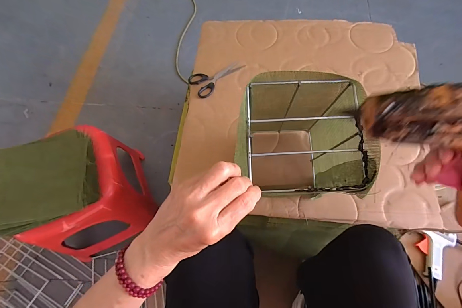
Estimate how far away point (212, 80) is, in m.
0.659
